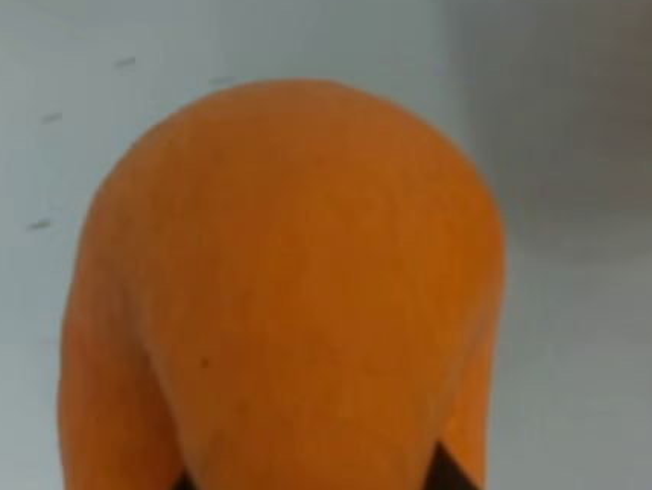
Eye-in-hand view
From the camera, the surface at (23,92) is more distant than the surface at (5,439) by 192 mm.
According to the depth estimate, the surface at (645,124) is 307 mm from the camera.
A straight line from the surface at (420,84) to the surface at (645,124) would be 75 mm long.
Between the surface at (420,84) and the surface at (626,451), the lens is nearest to the surface at (626,451).
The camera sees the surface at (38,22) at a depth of 294 mm.
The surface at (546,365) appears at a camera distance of 309 mm.
